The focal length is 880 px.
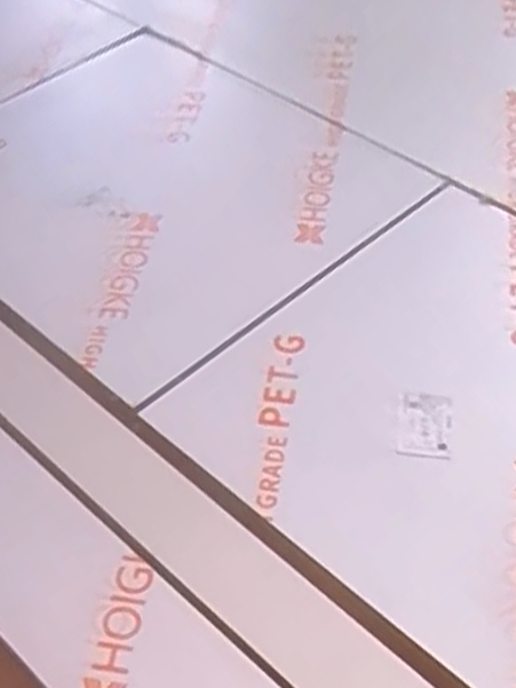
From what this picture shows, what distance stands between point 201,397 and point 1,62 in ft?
1.89

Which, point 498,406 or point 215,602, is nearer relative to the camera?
point 215,602

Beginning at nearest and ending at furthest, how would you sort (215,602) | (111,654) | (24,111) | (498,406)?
(111,654)
(215,602)
(498,406)
(24,111)

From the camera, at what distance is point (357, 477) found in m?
0.62

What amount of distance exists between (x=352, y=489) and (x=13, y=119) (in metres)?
0.57

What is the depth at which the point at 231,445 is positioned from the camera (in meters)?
0.63

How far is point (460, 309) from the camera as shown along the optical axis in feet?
2.40

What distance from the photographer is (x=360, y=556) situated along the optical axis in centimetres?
57.5

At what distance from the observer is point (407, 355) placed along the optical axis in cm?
69.2

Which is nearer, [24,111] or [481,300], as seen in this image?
[481,300]

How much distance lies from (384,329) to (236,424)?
0.504 feet

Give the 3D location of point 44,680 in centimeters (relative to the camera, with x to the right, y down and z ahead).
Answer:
(-12.8, 20.1, 50.7)

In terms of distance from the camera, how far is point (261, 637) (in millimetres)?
556

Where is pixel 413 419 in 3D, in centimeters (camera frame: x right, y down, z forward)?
(11.3, 5.6, 64.8)

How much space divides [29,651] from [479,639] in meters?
0.28

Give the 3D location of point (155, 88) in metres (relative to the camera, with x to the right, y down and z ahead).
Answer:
(-0.113, -0.276, 0.986)

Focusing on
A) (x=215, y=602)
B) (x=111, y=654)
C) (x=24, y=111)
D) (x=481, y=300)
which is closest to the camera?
(x=111, y=654)

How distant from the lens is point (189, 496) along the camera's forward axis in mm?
614

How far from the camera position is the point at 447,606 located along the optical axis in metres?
0.55

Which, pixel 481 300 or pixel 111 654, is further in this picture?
pixel 481 300

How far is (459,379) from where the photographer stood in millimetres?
678

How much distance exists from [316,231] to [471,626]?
39.3cm

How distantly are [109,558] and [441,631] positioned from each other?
8.49 inches
